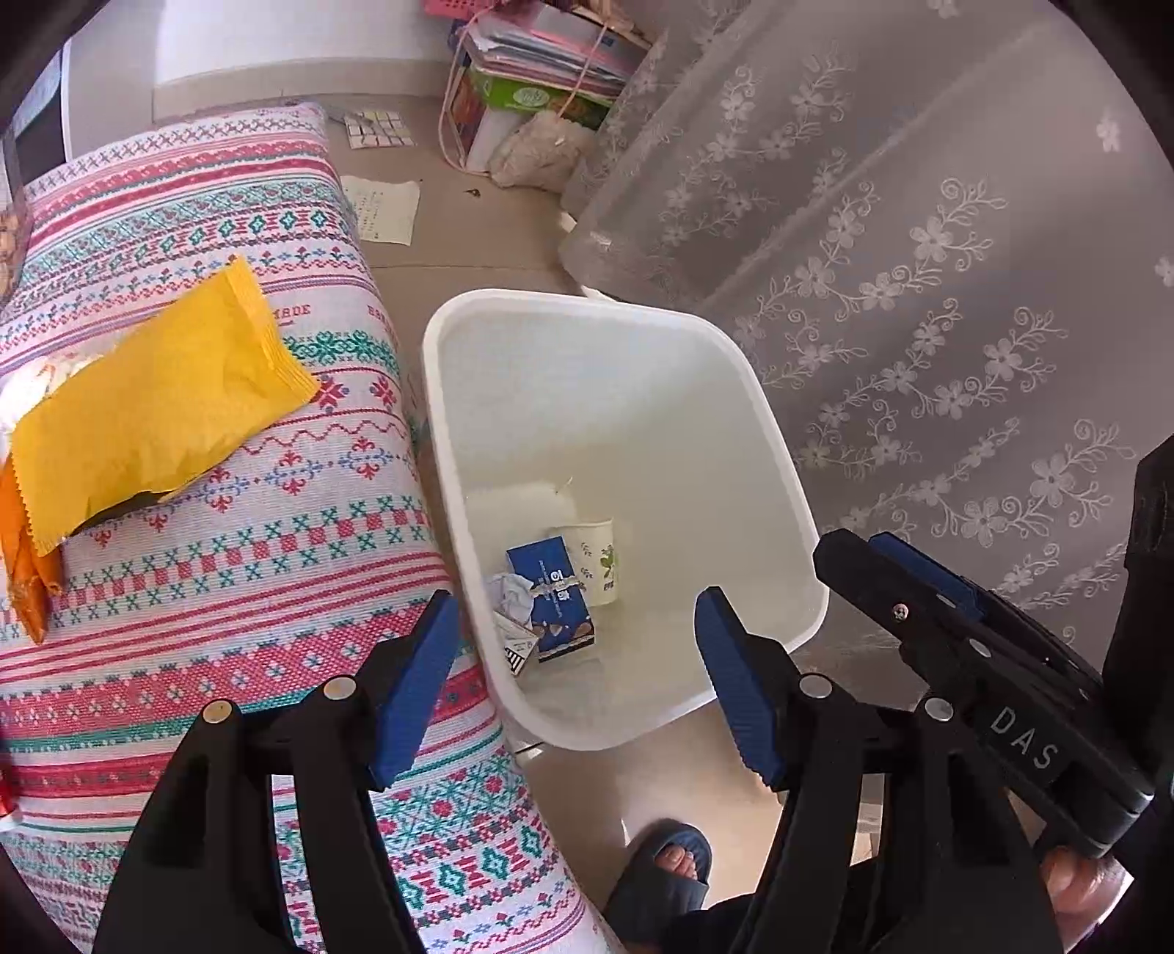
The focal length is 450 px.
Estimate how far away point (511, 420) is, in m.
0.328
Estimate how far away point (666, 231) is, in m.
0.496
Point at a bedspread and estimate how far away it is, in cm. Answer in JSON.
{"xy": [220, 587], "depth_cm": 11.7}
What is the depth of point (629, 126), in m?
0.496
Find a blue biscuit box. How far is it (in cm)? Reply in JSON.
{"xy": [552, 598], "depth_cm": 38.4}
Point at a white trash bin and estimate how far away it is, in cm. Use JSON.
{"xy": [778, 470], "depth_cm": 27.7}
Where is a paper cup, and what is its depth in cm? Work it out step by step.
Pixel: (598, 561)
Edge pixels: (581, 523), (592, 607)
Span in pixels = √((592 − 581)² + (607 − 523)²) = 85 px
Physical span ≈ 8.1 cm
Depth = focal length × physical span ÷ span in pixels = 450 × 8.1 ÷ 85 = 42.9 cm
